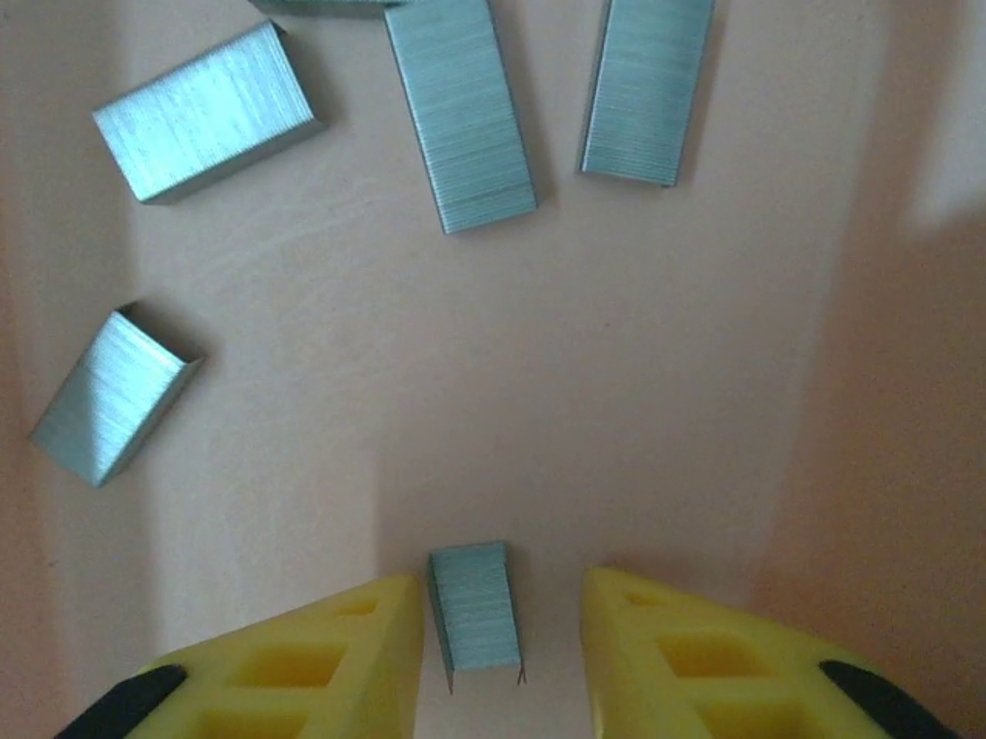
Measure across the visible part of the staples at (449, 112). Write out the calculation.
Real size ≈ 1.2 cm
Opposite edges: (413, 121), (512, 97)
Size in pixels = sqrt((512 - 413)^2 + (121 - 97)^2) = 102 px
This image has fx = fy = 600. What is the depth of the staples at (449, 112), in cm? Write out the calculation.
Distance from the camera = focal length * real size / size in pixels = 600 * 1.2 / 102 = 7.1 cm
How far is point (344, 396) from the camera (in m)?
0.090
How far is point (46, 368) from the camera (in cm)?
8.8
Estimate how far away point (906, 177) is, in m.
0.074
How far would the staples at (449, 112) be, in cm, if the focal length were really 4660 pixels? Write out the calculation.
Distance from the camera = focal length * real size / size in pixels = 4660 * 1.2 / 102 = 54.8 cm
